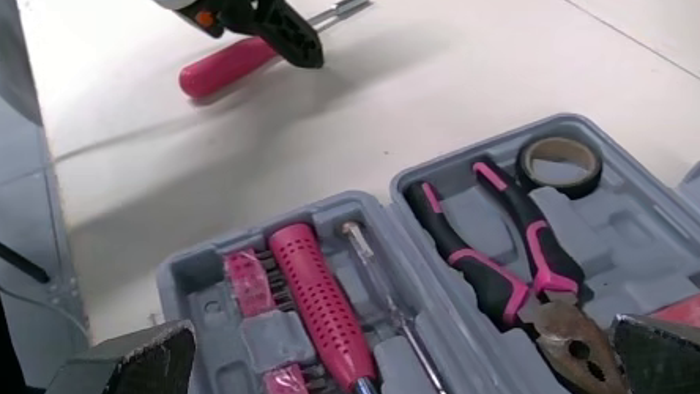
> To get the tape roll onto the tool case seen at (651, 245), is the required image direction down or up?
Down.
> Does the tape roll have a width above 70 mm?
No.
